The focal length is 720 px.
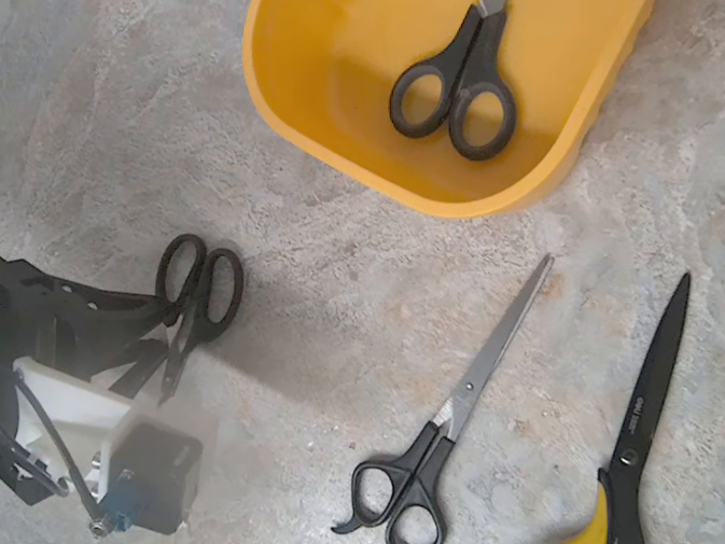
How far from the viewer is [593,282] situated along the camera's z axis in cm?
33.3

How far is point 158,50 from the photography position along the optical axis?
1.527ft

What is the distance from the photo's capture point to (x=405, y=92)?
377 millimetres

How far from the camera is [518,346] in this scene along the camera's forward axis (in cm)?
34.7

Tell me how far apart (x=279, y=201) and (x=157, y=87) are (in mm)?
121

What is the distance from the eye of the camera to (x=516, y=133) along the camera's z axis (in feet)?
1.153

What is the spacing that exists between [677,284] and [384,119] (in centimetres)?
16.4

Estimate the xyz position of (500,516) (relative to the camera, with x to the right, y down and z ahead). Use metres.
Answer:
(0.065, 0.108, 0.343)

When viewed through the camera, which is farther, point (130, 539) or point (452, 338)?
point (130, 539)

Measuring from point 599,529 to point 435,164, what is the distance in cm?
17.6

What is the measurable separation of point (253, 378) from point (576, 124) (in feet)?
0.737

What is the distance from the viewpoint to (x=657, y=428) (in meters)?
0.316

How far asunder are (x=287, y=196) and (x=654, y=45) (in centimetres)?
20.3

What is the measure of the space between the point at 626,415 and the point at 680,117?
12.5cm

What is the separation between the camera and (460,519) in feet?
1.153

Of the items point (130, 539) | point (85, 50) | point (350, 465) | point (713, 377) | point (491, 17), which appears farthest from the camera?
point (85, 50)

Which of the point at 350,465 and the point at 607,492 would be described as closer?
the point at 607,492

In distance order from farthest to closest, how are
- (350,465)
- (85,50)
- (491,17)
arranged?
(85,50) > (350,465) > (491,17)

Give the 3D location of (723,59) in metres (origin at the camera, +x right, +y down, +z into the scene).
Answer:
(0.158, -0.087, 0.317)

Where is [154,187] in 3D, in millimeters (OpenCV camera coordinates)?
(-131, -49, 457)

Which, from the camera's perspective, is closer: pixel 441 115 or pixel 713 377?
pixel 713 377

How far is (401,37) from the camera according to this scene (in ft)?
1.264

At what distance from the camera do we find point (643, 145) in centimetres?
32.9
